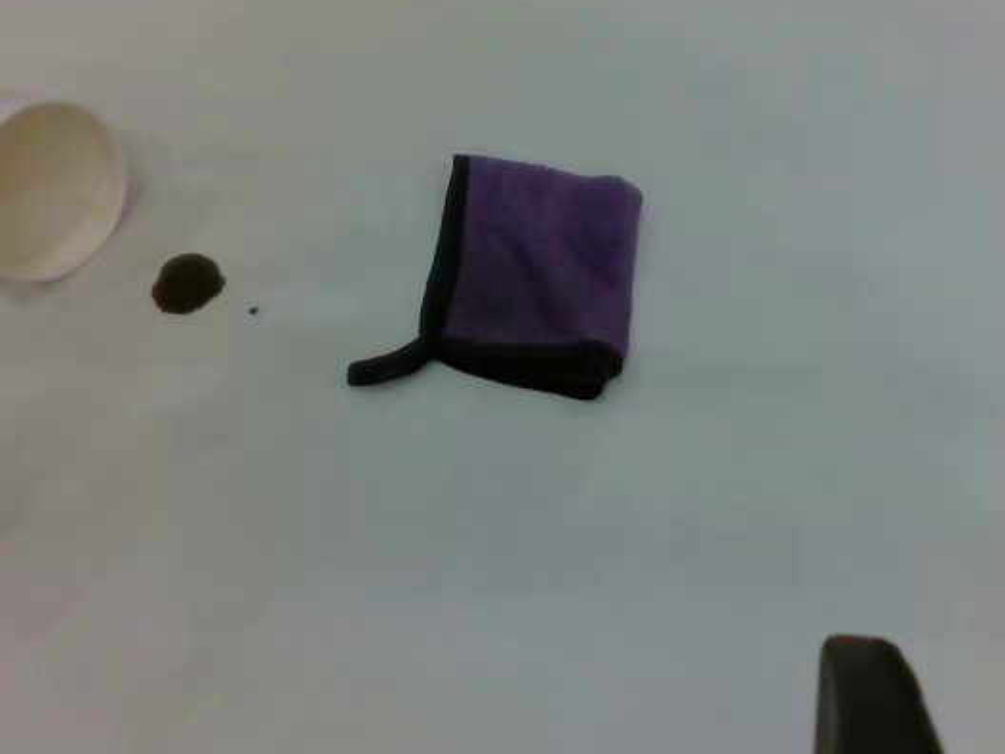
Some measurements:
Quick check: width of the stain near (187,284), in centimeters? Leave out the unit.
3.5
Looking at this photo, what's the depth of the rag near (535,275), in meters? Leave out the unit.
0.574
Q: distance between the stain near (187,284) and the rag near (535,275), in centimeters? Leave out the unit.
17.5
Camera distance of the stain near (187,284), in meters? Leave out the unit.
0.584
